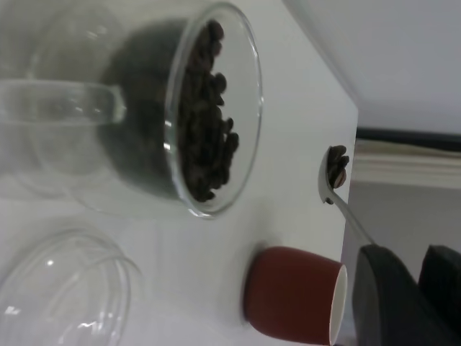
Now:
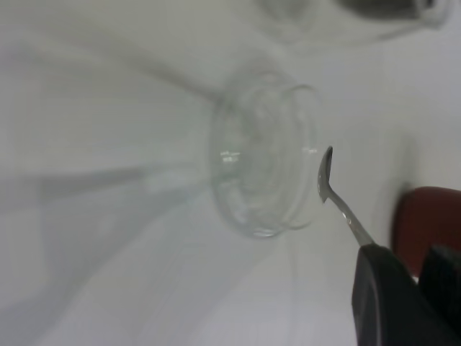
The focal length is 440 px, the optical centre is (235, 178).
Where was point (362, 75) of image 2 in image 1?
hidden
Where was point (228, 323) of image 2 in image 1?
out of view
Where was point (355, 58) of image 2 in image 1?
hidden
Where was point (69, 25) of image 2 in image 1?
out of view
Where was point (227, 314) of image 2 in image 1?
out of view
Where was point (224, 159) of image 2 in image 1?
out of view
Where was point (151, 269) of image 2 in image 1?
out of view
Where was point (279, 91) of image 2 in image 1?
[75, 248]
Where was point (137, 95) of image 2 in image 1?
out of view
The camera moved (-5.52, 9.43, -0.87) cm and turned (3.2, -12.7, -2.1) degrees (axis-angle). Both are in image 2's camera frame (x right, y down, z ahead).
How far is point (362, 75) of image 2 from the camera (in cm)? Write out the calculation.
Same point in image 1: hidden, so can't triangulate
Depth ≈ 33.3 cm
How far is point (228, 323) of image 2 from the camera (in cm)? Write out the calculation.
Same point in image 1: out of view, so can't triangulate
Depth ≈ 23.1 cm
